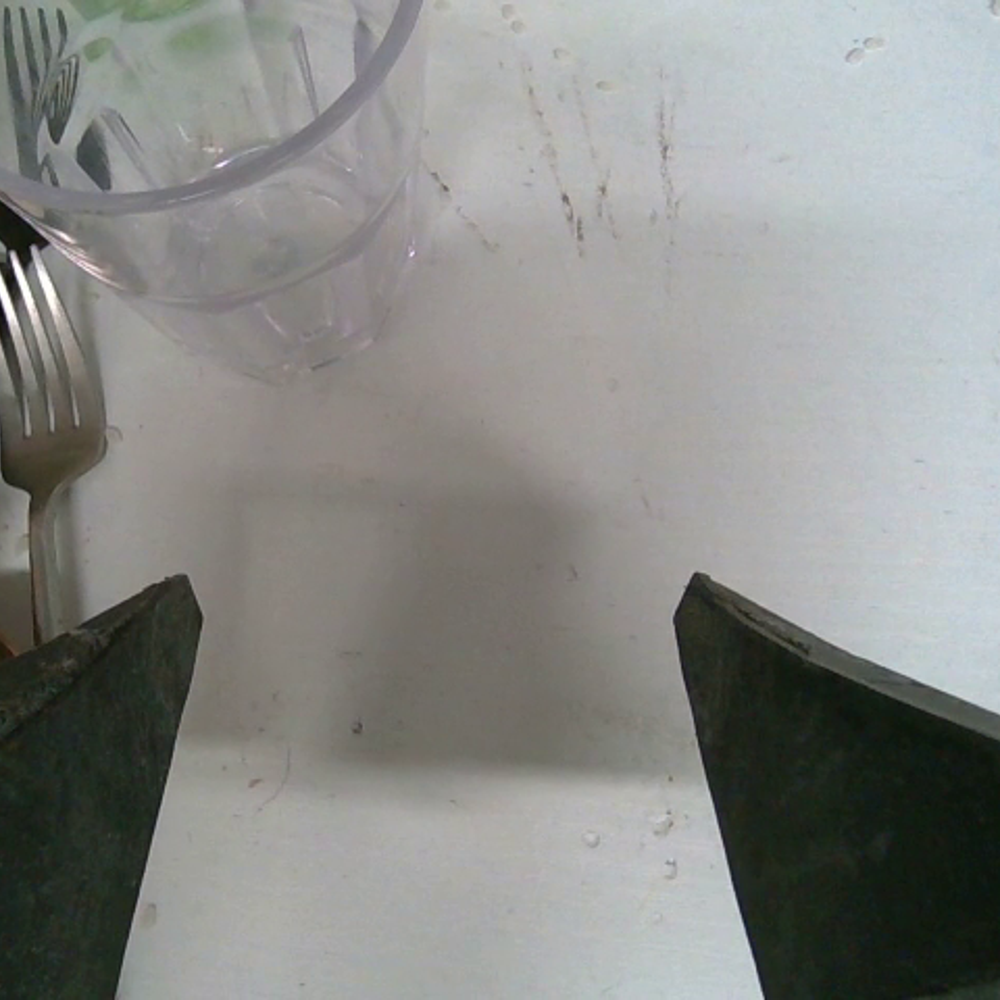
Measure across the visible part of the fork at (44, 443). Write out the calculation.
Real span ~ 2.5 cm
Opposite edges: (0, 452), (104, 433)
Span in the image = sqrt((104 - 0)**2 + (452 - 433)**2) = 106 px
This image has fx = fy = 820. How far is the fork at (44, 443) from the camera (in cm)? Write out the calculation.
Distance = focal length * real span / span in the image = 820 * 2.5 / 106 = 19.3 cm
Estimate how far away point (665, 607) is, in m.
0.17
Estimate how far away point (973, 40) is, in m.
0.20
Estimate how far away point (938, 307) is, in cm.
18.4
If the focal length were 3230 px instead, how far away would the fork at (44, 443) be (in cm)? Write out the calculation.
Distance = focal length * real span / span in the image = 3230 * 2.5 / 106 = 76.2 cm
